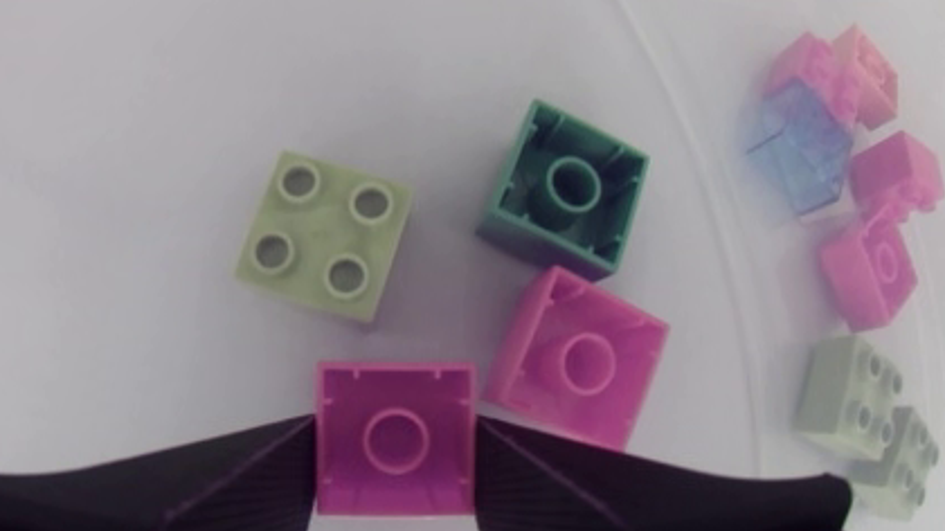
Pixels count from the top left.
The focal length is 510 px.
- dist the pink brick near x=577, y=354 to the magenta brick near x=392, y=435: 4.4 centimetres
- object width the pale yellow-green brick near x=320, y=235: 3.1 centimetres
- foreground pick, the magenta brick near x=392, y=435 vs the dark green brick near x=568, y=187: the magenta brick
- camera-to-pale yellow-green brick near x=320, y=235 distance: 10.7 centimetres
